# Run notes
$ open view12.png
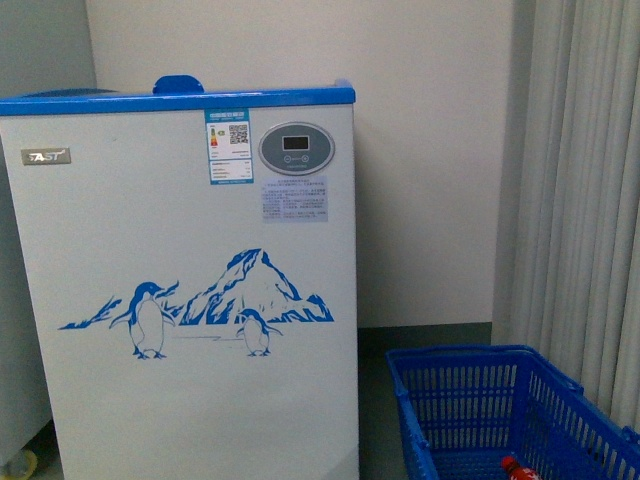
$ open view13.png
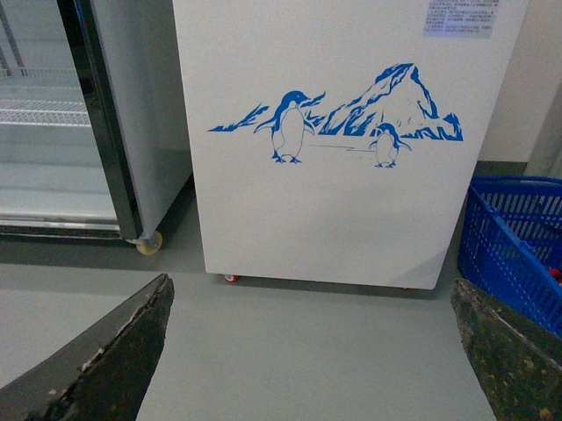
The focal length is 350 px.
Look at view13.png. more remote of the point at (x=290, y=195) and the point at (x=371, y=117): the point at (x=290, y=195)
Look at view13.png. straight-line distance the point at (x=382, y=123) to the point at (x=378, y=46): 12 centimetres
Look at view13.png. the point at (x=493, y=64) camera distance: 51 centimetres
